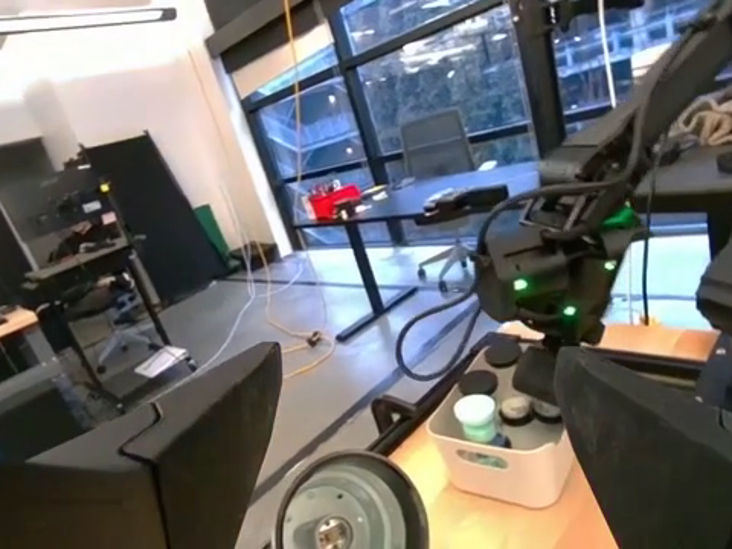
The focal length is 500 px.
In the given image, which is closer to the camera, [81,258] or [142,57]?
[81,258]

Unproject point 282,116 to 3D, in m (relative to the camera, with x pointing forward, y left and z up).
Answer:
(4.666, 0.781, 1.486)

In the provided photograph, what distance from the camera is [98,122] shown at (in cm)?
414.0

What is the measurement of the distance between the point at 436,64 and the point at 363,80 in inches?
26.57

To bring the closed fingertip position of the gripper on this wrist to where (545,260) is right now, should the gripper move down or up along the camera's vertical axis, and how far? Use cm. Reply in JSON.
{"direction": "up", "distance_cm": 3.2}

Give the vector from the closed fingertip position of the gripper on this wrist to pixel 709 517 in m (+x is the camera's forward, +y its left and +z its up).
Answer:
(-0.046, -0.034, -0.012)

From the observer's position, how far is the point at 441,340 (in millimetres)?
2797

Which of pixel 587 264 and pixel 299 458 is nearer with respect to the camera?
pixel 587 264

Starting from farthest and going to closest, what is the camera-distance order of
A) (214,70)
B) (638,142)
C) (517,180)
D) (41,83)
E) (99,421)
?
1. (214,70)
2. (41,83)
3. (99,421)
4. (517,180)
5. (638,142)

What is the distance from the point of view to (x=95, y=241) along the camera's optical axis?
3.047 meters

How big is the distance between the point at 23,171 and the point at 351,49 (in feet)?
8.961

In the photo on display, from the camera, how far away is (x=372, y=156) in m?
4.234

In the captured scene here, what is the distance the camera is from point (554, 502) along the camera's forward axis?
497mm

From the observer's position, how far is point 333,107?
14.086 ft

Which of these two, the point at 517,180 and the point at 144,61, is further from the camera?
the point at 144,61

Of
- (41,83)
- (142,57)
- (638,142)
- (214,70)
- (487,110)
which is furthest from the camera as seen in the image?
(214,70)

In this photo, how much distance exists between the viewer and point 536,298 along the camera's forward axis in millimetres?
419

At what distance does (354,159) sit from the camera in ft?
14.369

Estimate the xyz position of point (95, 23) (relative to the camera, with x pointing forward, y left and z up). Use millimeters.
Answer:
(3303, 1809, 1678)

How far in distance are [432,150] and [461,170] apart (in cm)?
26.4

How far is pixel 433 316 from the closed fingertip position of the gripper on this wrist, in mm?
3059

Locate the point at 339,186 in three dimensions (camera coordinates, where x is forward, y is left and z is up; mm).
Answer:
(2937, 157, 519)

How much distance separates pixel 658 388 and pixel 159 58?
507.4 centimetres

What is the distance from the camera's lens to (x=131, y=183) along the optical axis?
429.7 cm

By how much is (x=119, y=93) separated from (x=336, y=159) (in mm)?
1918

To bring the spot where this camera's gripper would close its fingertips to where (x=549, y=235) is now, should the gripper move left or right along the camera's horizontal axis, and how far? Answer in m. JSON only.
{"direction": "right", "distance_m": 0.141}

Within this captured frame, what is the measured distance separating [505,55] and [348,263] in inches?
87.13
